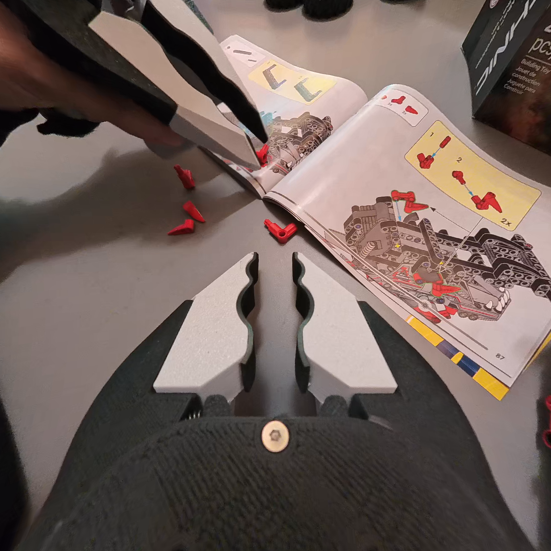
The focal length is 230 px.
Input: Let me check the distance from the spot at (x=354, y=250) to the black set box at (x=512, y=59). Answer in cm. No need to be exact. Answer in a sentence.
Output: The segment joining the spot at (x=354, y=250) and the black set box at (x=512, y=59) has a length of 15 cm.
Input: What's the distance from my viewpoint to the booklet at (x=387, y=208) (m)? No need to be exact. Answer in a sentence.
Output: The z-distance from the camera to the booklet at (x=387, y=208) is 0.16 m.
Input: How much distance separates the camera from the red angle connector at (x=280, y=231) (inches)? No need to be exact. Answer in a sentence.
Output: The red angle connector at (x=280, y=231) is at a depth of 7 in.
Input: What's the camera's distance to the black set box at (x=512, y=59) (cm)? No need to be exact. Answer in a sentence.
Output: The distance between the lens and the black set box at (x=512, y=59) is 15 cm.
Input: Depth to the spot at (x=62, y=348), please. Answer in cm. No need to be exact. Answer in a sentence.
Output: The range from the camera to the spot at (x=62, y=348) is 17 cm.
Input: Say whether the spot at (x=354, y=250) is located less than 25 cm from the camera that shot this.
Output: yes
